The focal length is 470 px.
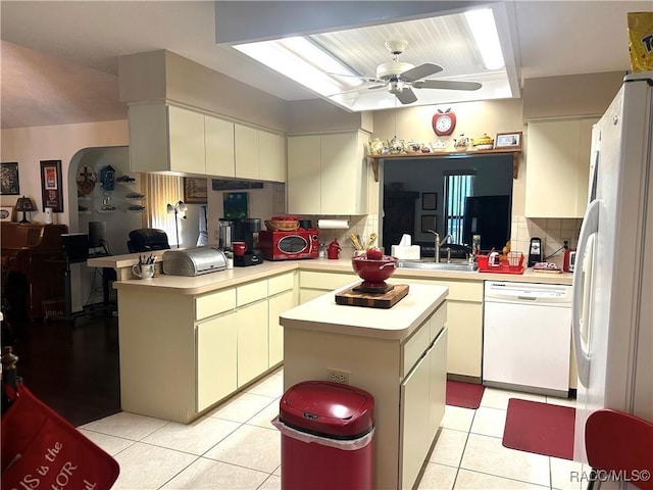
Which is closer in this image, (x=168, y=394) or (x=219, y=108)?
(x=168, y=394)

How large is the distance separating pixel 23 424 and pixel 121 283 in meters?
2.19

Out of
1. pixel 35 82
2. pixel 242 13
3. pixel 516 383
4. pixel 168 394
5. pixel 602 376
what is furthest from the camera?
pixel 35 82

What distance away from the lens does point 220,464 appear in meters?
2.60

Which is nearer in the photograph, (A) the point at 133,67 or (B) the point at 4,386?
(B) the point at 4,386

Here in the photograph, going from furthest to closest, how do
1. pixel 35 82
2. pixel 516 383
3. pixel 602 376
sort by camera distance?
pixel 35 82
pixel 516 383
pixel 602 376

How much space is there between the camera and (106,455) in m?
1.22

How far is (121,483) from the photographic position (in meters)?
2.43

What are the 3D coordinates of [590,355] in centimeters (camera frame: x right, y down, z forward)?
(98, 41, 173)

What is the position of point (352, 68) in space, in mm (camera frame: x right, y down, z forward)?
(178, -1207, 3201)

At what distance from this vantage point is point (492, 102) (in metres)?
4.16

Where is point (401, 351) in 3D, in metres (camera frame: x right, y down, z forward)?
(0.32, 0.45, 1.96)

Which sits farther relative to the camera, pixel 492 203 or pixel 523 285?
pixel 492 203

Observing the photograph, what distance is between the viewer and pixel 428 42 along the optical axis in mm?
2775

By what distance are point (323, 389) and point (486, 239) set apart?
9.32 feet

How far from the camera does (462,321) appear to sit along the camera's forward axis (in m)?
3.77

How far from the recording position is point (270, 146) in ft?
14.6

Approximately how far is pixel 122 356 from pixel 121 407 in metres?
0.36

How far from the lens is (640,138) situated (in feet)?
4.49

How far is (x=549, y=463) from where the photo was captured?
2.64 m

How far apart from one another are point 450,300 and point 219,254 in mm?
1891

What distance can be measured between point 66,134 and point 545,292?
573cm

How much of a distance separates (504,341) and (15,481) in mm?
3337
